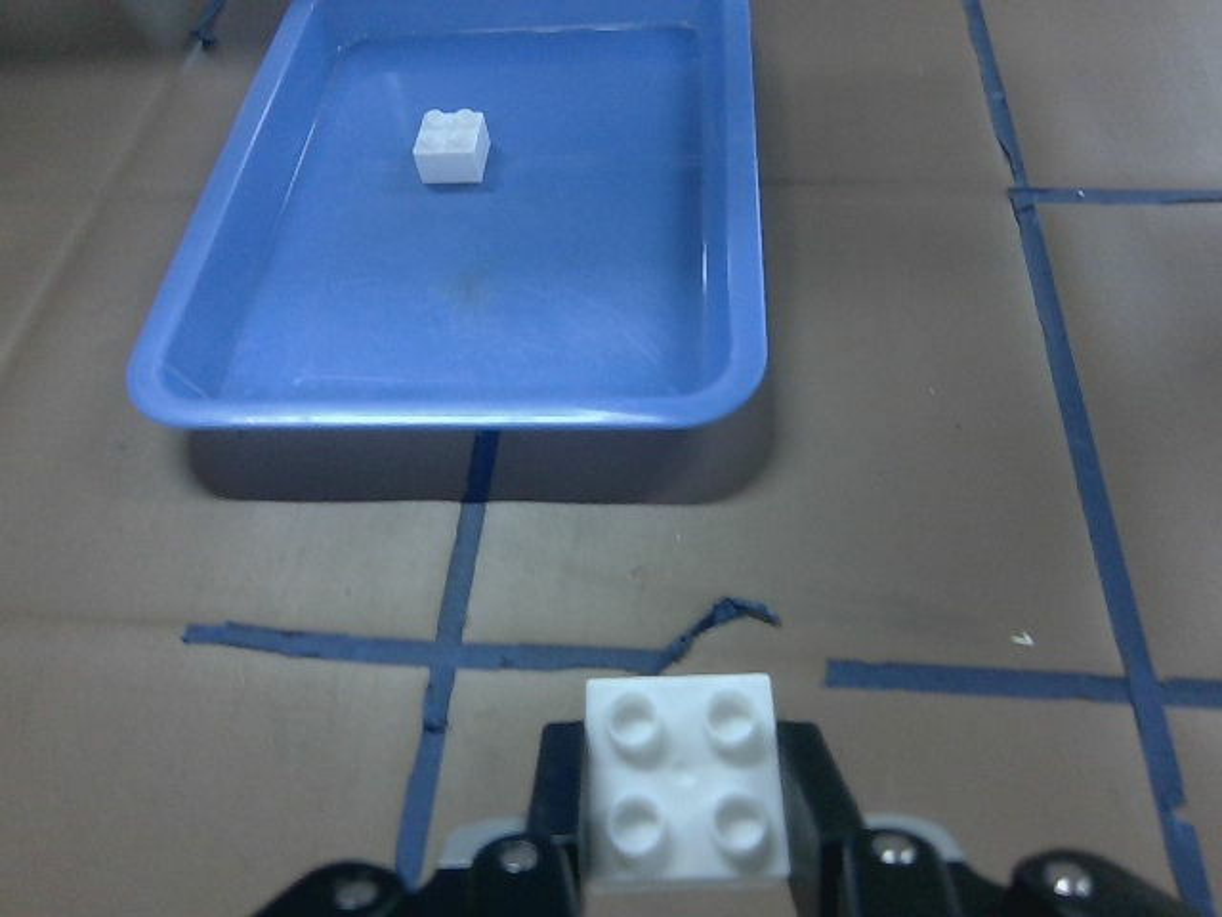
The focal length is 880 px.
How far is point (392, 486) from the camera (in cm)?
35.9
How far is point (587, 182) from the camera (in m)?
0.456
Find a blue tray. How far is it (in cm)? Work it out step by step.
Location: (583, 287)
Edges: (195, 213), (758, 213)
Span in the image = 758 − 195 = 563 px
Physical span ≈ 26.4 cm
Depth = focal length × physical span / span in the image = 880 × 26.4 / 563 = 41.3 cm
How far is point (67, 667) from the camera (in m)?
0.327
